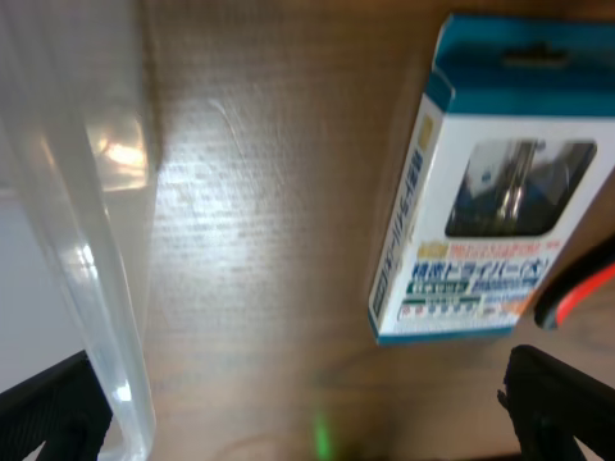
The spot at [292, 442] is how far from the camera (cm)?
around 31.9 centimeters
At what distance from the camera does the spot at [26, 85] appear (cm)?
around 13.0 centimeters
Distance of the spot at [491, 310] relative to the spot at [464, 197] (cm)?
around 7.5 centimeters
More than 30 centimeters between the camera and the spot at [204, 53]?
no
